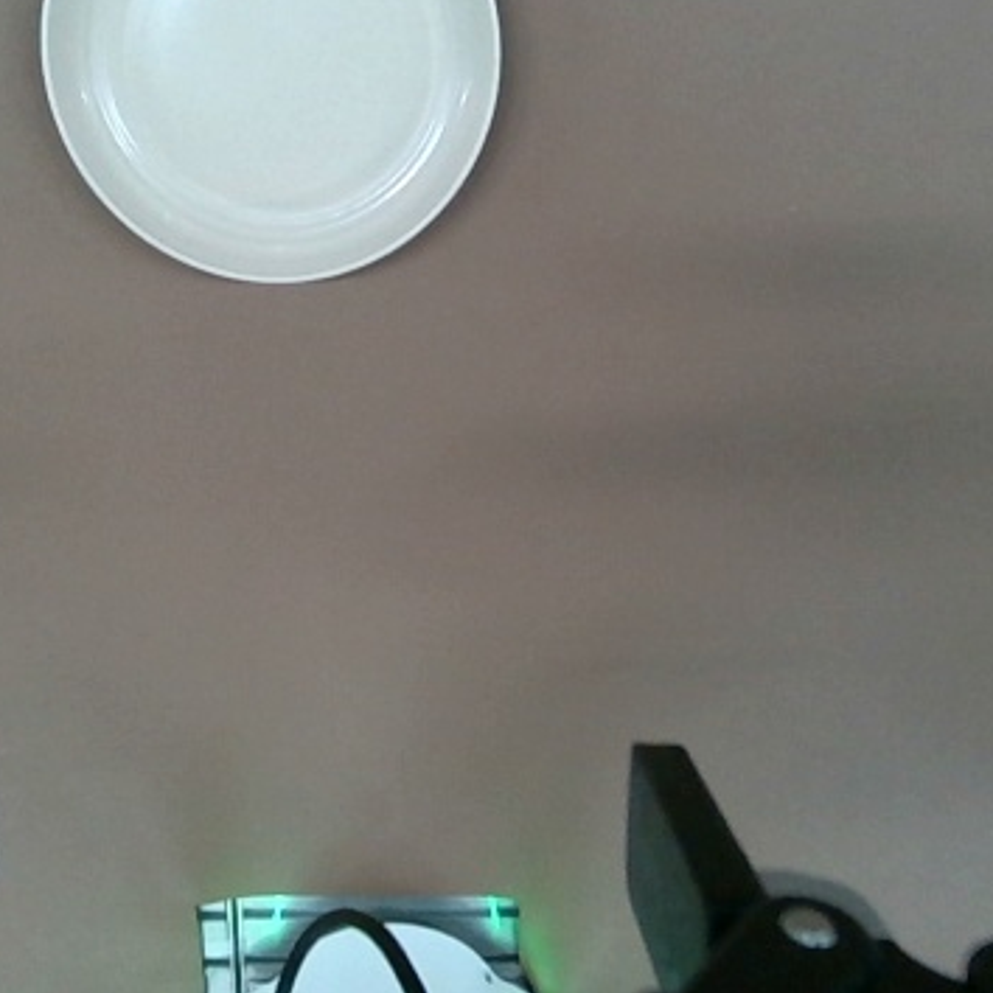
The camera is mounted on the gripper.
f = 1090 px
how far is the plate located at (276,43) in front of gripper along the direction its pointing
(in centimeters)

34.4 cm

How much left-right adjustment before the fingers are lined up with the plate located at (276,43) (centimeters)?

3.7 cm to the left

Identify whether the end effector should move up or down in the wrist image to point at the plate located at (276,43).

Up

